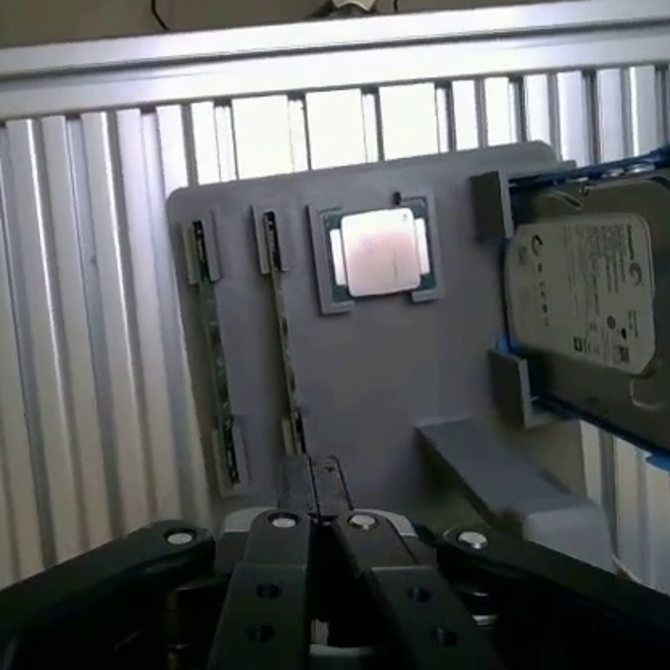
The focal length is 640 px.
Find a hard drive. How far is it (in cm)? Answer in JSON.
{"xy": [636, 316], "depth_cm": 22.7}
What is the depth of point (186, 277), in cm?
34.1
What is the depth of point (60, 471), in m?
0.352
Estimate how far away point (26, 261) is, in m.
0.344
